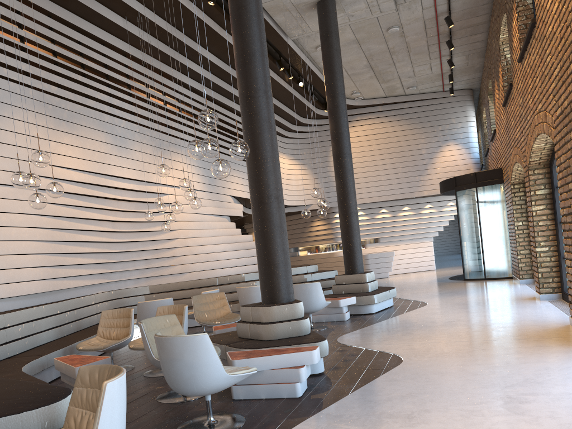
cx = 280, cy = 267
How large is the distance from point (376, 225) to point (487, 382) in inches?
568

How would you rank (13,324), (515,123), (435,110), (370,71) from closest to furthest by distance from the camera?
1. (13,324)
2. (515,123)
3. (370,71)
4. (435,110)

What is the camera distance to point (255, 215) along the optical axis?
215 inches

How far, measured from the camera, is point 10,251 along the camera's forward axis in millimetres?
6303

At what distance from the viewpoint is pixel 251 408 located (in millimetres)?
4106

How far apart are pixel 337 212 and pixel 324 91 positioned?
14.9ft

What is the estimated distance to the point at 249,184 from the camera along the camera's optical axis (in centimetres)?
548

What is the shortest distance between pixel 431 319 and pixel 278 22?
6.83m

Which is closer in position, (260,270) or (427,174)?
(260,270)

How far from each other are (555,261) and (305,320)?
517cm

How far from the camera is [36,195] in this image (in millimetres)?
4796

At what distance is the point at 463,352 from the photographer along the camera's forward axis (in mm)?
5194

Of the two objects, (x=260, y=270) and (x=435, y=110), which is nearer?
(x=260, y=270)

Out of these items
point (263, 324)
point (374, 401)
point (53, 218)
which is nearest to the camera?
point (374, 401)

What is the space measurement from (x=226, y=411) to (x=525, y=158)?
6889 mm

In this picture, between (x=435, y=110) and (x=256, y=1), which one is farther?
(x=435, y=110)

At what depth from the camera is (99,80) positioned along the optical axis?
8352 mm

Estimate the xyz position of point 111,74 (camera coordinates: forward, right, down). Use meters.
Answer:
(8.65, -2.97, -3.40)

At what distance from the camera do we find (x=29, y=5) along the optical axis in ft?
23.4

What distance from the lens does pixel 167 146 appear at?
10.0 meters

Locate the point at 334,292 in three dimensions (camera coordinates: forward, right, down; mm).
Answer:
(9601, 1064, 491)

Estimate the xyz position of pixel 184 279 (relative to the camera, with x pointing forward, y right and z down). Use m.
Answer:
(10.27, -2.00, 0.23)

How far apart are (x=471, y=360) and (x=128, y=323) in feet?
13.7
